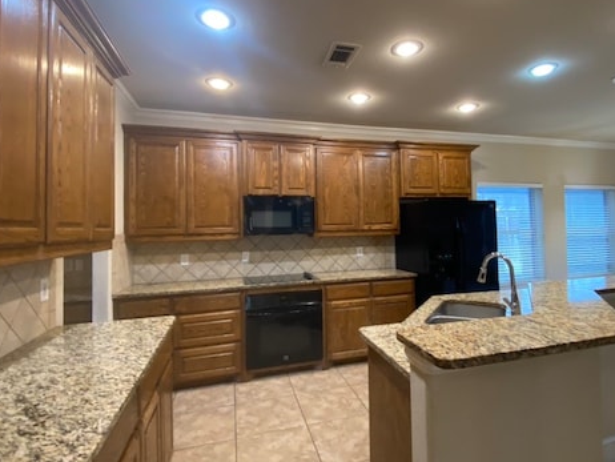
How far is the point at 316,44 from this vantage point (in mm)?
2323

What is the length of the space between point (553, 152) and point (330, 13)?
4.49 metres

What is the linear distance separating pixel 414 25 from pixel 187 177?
2403 millimetres

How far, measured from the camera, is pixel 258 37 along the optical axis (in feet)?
7.42

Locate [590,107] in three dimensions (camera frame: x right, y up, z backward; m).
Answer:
(3.00, 1.31, -3.43)

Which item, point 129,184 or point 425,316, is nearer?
point 425,316

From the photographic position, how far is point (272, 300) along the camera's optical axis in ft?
11.3

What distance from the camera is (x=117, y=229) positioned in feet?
10.8

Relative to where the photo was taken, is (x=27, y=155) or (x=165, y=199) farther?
(x=165, y=199)

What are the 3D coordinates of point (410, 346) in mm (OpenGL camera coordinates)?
(325, -355, -1088)

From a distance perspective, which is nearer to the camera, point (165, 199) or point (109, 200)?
point (109, 200)

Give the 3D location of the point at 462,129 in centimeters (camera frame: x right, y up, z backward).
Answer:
(201, 131, -435)

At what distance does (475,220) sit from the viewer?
3.69 meters

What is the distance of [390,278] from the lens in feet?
12.3

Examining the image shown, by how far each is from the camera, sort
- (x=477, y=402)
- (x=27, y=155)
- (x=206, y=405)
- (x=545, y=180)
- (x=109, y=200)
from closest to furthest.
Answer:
(x=477, y=402) → (x=27, y=155) → (x=109, y=200) → (x=206, y=405) → (x=545, y=180)

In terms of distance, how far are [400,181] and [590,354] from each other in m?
2.97

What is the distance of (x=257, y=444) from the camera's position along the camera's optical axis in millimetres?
2449

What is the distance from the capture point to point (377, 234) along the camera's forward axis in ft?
13.2

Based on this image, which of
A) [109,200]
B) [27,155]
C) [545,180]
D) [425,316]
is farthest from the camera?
[545,180]

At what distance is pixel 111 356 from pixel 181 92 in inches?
93.3

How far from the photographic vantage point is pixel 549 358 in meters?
1.16

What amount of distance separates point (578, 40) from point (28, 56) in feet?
9.68

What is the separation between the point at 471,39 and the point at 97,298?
333 cm
